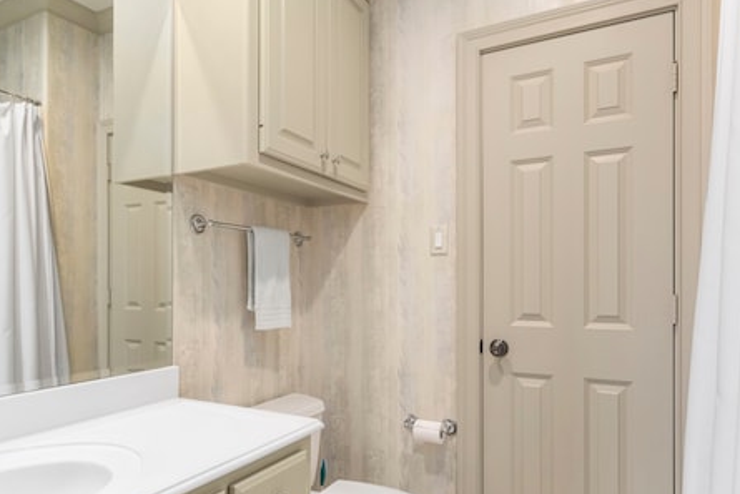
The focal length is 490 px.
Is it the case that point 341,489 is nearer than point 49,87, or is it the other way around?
point 49,87

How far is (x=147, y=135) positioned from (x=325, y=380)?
4.13 feet

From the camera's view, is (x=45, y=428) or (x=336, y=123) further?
(x=336, y=123)

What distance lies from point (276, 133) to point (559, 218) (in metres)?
1.04

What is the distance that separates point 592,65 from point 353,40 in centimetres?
88

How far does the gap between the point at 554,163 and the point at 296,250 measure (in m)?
1.09

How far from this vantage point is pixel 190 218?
1.60m

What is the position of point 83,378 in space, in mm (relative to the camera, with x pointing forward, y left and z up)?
(1223, 746, -343)

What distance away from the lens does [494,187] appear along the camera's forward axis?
1917 millimetres

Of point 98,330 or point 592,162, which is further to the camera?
point 592,162

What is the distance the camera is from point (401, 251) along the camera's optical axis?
2058 millimetres

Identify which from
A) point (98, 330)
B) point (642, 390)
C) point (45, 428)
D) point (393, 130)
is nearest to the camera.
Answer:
point (45, 428)

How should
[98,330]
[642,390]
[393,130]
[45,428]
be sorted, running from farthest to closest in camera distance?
[393,130] > [642,390] > [98,330] > [45,428]

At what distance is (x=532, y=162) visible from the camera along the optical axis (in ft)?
6.13

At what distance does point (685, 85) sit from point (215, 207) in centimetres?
158

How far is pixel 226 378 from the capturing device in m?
1.70

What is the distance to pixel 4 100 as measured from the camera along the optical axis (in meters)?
1.11

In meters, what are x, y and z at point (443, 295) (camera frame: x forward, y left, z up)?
(1.97, -0.29, -0.20)

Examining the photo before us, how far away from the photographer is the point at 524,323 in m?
1.83

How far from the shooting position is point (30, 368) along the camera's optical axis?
3.66ft

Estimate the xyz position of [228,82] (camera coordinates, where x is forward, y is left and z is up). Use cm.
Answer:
(146, 42, 48)

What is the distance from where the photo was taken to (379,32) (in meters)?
2.17

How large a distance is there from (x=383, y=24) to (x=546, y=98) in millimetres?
774
